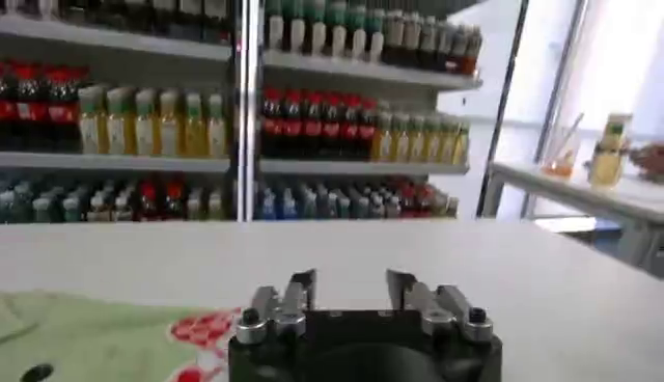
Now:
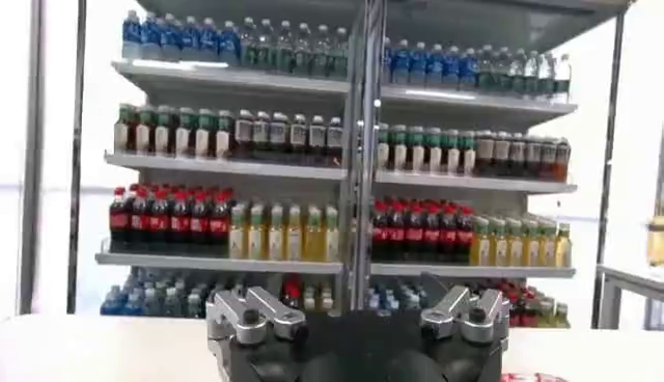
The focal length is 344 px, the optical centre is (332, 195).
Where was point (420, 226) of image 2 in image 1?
[319, 120]
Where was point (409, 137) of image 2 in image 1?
[309, 10]
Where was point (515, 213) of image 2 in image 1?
[419, 109]
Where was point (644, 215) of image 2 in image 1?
[539, 115]
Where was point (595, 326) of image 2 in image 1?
[478, 217]
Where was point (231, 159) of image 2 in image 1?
[67, 22]
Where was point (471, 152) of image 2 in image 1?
[379, 35]
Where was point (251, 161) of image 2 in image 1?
[98, 27]
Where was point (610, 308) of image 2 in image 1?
[491, 199]
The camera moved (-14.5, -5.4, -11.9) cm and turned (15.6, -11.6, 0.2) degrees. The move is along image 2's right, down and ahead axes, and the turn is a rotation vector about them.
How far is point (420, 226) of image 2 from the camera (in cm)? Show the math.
Same point in image 1: (319, 120)
Lens distortion: small
With the camera's turn undone = (319, 120) rotated by (-15.6, 11.6, -0.2) degrees = (389, 215)
Disparity in x = 389 - 420 = -31 px
Pixels from centre = 389 - 332 = 57 px
Depth = (focal length * move right - pixels from centre * move ahead) / disparity = (344 * (-14.5) - 57 * (-11.9)) / (-31) = (-4988 - (-678.3)) / (-31) = -4309.7 / (-31) = 139.0 cm
